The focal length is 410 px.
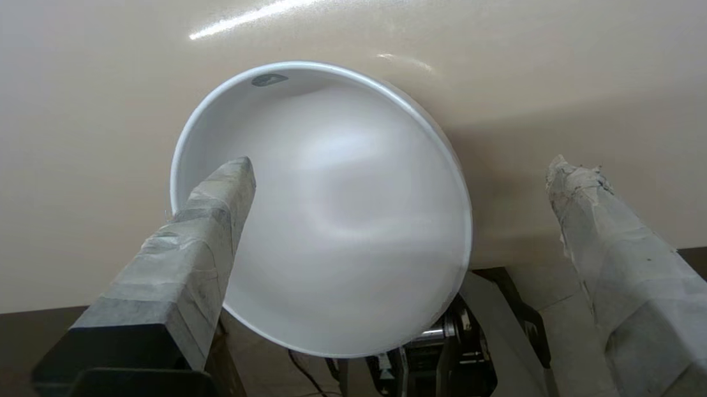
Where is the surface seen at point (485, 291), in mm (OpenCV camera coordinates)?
(309, 218, 947)

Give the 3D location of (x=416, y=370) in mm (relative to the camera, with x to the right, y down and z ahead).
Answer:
(166, 450, 1068)

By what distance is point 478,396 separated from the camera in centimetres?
121.2

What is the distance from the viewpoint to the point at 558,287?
3.806ft

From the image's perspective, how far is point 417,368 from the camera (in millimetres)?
1071

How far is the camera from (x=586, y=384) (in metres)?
1.236

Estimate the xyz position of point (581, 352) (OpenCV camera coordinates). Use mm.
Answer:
(689, 466, 1204)

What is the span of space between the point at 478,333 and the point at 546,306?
23.1 centimetres

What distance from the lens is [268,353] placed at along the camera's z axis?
1.564 m

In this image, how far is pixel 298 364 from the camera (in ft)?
5.046

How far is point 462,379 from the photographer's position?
122.9 centimetres

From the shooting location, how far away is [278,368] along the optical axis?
62.21 inches

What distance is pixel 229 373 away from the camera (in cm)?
165.9
